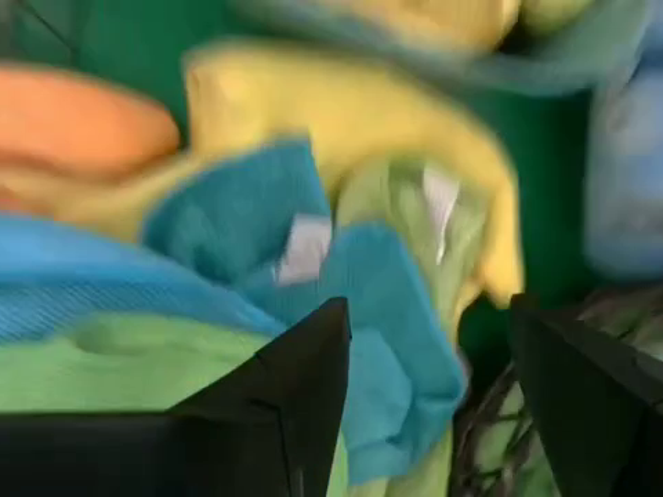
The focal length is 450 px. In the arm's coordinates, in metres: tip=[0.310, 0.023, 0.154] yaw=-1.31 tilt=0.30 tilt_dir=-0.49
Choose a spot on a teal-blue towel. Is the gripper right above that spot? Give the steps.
Teal-blue towel: at (357, 289)
Spot straight below the gripper: (357, 250)
Error right in the image: about -0.001 m
Error up in the image: about -0.019 m
Image right, in the arm's axes = (cos(yaw), sin(yaw)) = (cos(-1.31), sin(-1.31)) = (0.258, -0.966)
Image up, in the arm's axes = (-sin(yaw), cos(yaw)) = (0.966, 0.258)
Move = error right * image right + error up * image up = -0.001 * (0.258, -0.966) + (-0.019) * (0.966, 0.258) = (-0.019, -0.004) m
Target = tip + move = (0.310, 0.023) + (-0.019, -0.004) = (0.291, 0.019) m
Length of the move = sqrt((-0.019)^2 + (-0.004)^2) = 0.019 m
Lined up (within 0.02 m)? 0.019 < 0.02, so yes
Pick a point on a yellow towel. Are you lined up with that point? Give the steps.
Yellow towel: at (357, 124)
Spot straight below the gripper: (357, 250)
Error right in the image: about -0.001 m
Error up in the image: about 0.060 m
Image right, in the arm's axes = (cos(yaw), sin(yaw)) = (cos(-1.31), sin(-1.31)) = (0.258, -0.966)
Image up, in the arm's axes = (-sin(yaw), cos(yaw)) = (0.966, 0.258)
Move = error right * image right + error up * image up = -0.001 * (0.258, -0.966) + 0.060 * (0.966, 0.258) = (0.058, 0.016) m
Target = tip + move = (0.310, 0.023) + (0.058, 0.016) = (0.368, 0.039) m
Length of the move = sqrt(0.058^2 + 0.016^2) = 0.060 m
Lined up (within 0.02 m)? 0.060 >= 0.02, so no
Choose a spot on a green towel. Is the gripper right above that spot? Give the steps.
Green towel: at (95, 366)
Spot straight below the gripper: (357, 250)
Error right in the image: about -0.095 m
Error up in the image: about -0.024 m
Image right, in the arm's axes = (cos(yaw), sin(yaw)) = (cos(-1.31), sin(-1.31)) = (0.258, -0.966)
Image up, in the arm's axes = (-sin(yaw), cos(yaw)) = (0.966, 0.258)
Move = error right * image right + error up * image up = -0.095 * (0.258, -0.966) + (-0.024) * (0.966, 0.258) = (-0.048, 0.086) m
Target = tip + move = (0.310, 0.023) + (-0.048, 0.086) = (0.262, 0.109) m
Length of the move = sqrt((-0.048)^2 + 0.086^2) = 0.098 m
Lined up (within 0.02 m)? 0.098 >= 0.02, so no
